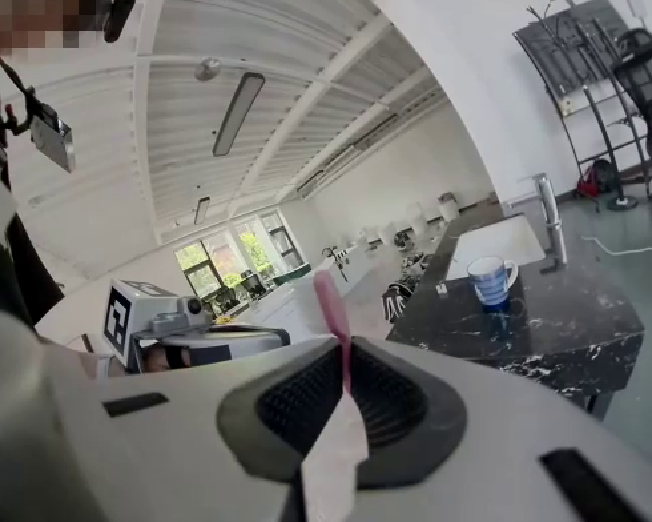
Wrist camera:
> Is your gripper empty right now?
No, there is a pink item between the gripper's dark ridged fingers.
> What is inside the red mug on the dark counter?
The mug on the dark counter is blue and white, not red, and its contents can't be made out.
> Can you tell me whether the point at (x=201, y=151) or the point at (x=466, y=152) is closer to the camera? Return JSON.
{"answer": "point at (x=201, y=151)"}
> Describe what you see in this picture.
A gripper with dark ridged fingers holds a pink item in a bright white room with windows, ceiling lights, and a dark marbled counter with a mug near a faucet.
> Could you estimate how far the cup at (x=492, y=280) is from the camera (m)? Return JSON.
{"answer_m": 0.3}
